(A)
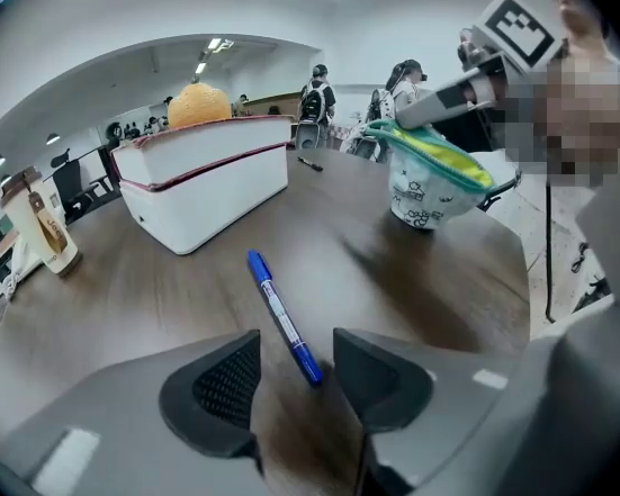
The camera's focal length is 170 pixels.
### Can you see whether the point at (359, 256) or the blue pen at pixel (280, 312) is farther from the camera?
Looks like the point at (359, 256).

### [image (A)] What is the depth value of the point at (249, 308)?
That's 5.6 inches.

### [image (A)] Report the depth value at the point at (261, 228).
The depth is 9.3 inches.

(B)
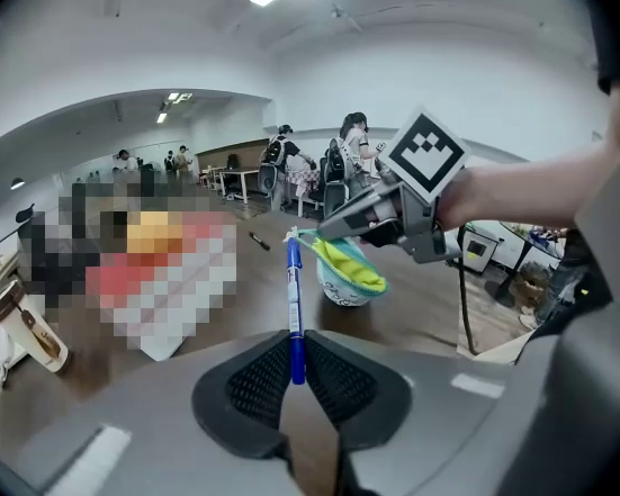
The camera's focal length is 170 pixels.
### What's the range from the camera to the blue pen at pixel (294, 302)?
5.1 inches, roughly.

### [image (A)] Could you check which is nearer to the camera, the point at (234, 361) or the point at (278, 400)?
The point at (234, 361) is closer.

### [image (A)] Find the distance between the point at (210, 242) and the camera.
Maybe 8.1 inches.

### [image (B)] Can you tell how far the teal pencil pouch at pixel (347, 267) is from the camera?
Approximately 8.7 inches.

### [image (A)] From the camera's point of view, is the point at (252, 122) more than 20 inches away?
No.

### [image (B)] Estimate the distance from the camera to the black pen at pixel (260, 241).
Roughly 21.3 inches.

